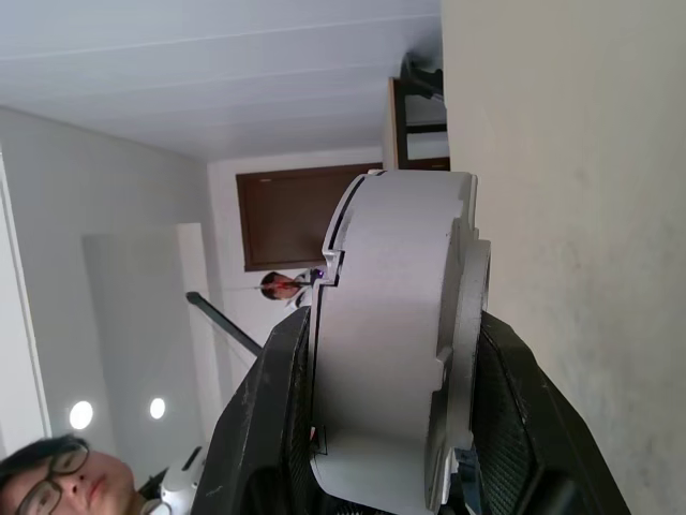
Question: pixel [451, 337] further than 3 centimeters from cam
Format: JSON
Answer: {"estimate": true}

Question: How far from the camera would you say pixel [315, 464] is? Answer in cm. Format: JSON
Answer: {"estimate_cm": 8.2}

Question: what's the real distance pixel [637, 318] to pixel [584, 357]
Answer in cm. Format: JSON
Answer: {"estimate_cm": 6.4}

Question: How far back from the lens is pixel [637, 318]? Answer in cm. Format: JSON
Answer: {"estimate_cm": 20.6}

Question: Which is nearer in depth, pixel [477, 305] or pixel [584, 357]? Format: JSON
Answer: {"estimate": "pixel [477, 305]"}

Question: Does pixel [422, 442] lie beyond 20 centimeters of the camera? Format: JSON
Answer: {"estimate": false}

